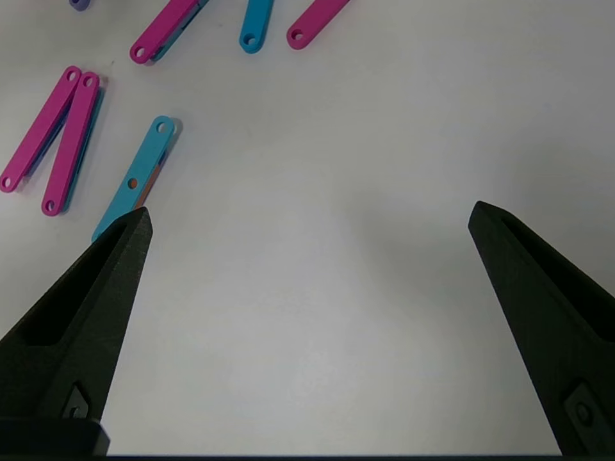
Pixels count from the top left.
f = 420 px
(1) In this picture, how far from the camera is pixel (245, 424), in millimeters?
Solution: 284
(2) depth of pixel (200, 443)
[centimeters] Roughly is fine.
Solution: 29
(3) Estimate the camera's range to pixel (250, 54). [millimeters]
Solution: 329
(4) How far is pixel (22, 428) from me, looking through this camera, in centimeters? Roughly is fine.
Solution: 6
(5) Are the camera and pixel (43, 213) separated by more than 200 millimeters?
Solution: yes
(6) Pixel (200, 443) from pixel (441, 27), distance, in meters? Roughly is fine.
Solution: 0.34
